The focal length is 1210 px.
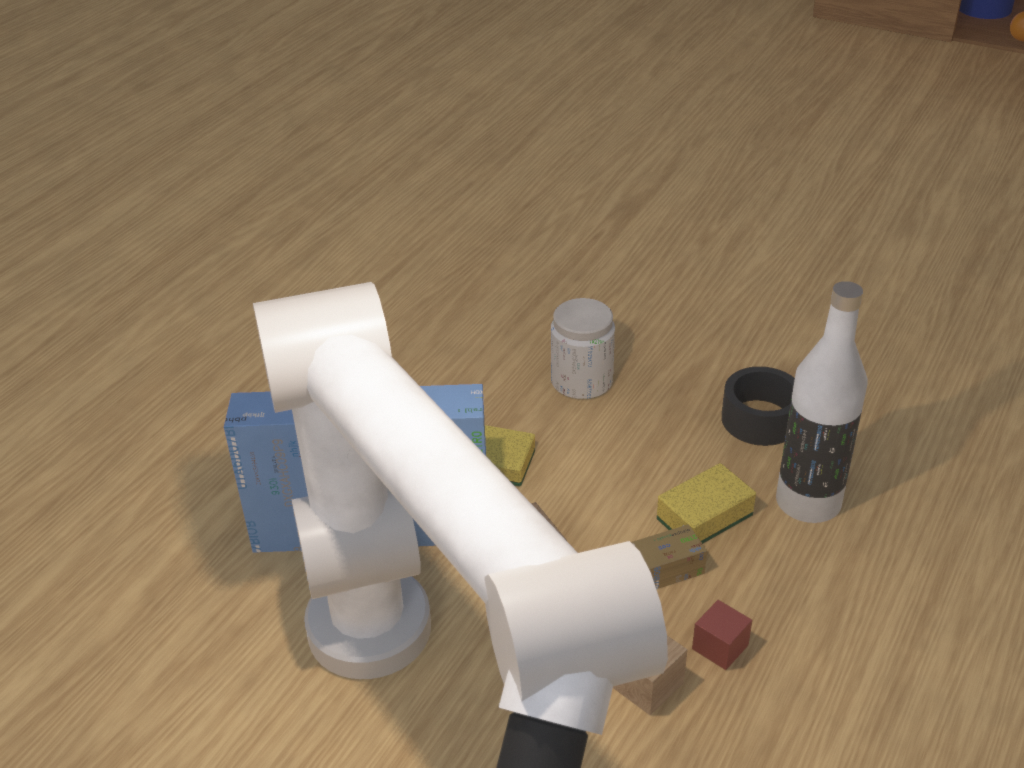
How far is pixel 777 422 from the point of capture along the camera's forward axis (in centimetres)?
147.7

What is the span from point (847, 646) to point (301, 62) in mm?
1640

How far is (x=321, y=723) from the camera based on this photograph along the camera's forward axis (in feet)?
3.94

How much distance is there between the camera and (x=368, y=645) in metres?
1.23

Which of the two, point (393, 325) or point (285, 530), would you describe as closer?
point (285, 530)

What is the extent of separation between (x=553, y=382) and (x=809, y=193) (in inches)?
25.52

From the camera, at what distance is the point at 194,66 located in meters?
2.39

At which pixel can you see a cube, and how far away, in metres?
(721, 634), 1.223 metres

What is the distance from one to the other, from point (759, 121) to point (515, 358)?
2.623 ft

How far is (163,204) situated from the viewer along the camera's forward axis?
198.2 centimetres

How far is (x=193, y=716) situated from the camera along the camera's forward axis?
3.974 ft

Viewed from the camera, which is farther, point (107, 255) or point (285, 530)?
point (107, 255)

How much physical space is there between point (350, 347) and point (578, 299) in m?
0.57

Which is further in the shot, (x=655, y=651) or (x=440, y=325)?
(x=440, y=325)

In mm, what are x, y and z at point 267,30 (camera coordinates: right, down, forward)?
(-508, -734, 2515)

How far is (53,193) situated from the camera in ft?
6.62

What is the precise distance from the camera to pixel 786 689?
122.0 cm

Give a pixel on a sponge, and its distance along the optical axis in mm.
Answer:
(707, 503), 1372 mm

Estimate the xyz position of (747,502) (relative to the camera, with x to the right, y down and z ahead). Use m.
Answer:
(0.269, 0.135, 1.384)
